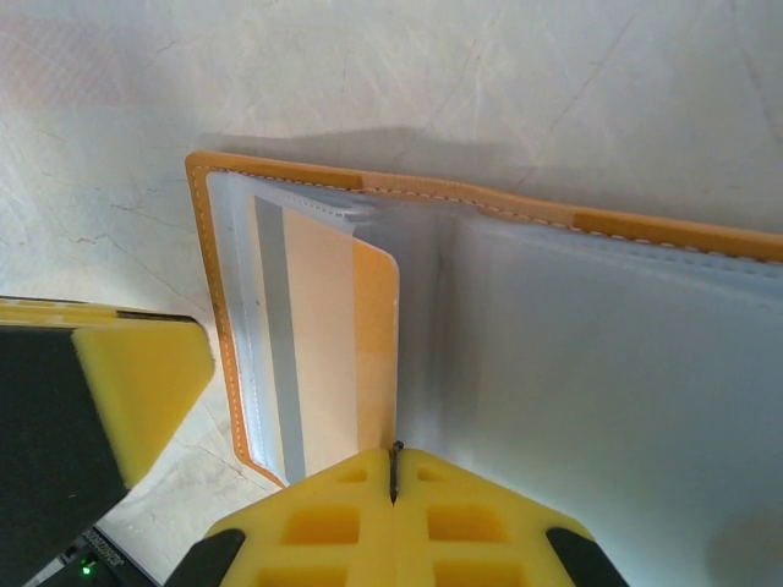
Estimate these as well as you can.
Teleop check: in the wrist view, should I jog up or down to line up with the card holder located at (587, 367), and how far? No need to be exact.
Offset is 26 millimeters up.

Along the viewing direction, how far away is the orange-yellow card located at (324, 343)? No need to be exact.
That's 105 millimeters.

In the image, to point at the orange-yellow card located at (324, 343), up or down for the end effector?
Move up in the image.

which way to nudge the arm for the orange-yellow card located at (324, 343), left or right
For the orange-yellow card located at (324, 343), it's left.

Where does the card holder located at (587, 367) sit, left or right, with respect to the gripper?
Hmm, right.

